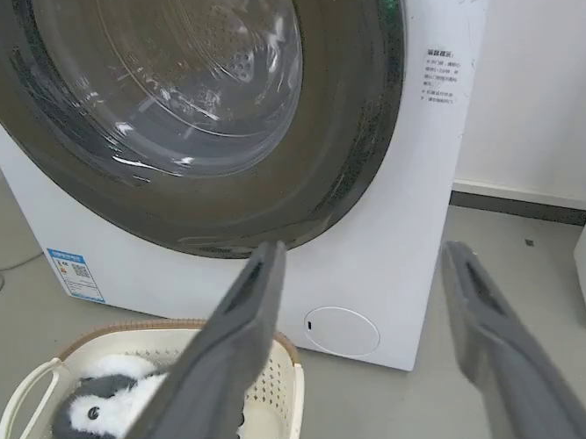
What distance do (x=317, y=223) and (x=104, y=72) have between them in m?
0.31

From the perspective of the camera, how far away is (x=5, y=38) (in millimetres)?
502

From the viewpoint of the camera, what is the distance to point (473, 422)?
58.7 centimetres

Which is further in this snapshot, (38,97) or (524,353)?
(38,97)

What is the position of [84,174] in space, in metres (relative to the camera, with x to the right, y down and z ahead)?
(-0.251, -0.055, 0.569)

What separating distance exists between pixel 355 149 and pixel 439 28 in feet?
0.41

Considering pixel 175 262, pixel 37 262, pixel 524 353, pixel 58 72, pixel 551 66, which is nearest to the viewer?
pixel 524 353

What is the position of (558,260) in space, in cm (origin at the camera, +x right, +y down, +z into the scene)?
(55.7, 8.5, 83.8)

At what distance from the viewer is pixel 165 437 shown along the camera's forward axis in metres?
0.07

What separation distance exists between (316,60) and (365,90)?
0.171 ft

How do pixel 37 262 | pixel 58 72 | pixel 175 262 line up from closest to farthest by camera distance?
pixel 58 72, pixel 175 262, pixel 37 262

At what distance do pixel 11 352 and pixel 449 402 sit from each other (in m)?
0.71

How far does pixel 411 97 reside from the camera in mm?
394

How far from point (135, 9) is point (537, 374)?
21.25 inches

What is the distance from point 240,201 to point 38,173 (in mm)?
316

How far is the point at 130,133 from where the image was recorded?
0.57m

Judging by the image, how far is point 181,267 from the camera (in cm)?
65.7

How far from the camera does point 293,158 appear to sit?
0.46 m

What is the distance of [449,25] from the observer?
0.35m

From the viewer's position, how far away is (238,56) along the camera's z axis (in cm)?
48.7

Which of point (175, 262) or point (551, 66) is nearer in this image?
point (175, 262)

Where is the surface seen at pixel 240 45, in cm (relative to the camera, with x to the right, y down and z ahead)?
(-5.4, -18.6, 47.9)

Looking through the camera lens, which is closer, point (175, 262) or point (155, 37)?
point (155, 37)
